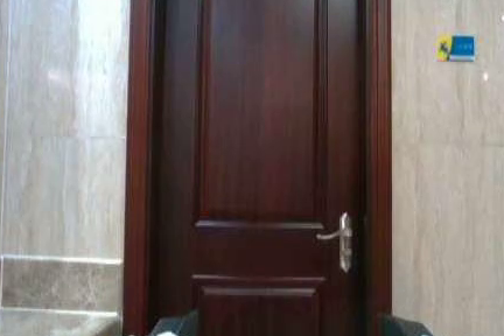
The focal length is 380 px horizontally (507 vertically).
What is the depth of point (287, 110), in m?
1.28
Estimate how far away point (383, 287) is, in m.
1.14
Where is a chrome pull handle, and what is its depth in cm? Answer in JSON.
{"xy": [343, 233], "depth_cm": 124.4}
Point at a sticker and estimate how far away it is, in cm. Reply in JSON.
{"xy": [455, 47], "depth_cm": 121.3}
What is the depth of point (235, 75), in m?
1.28
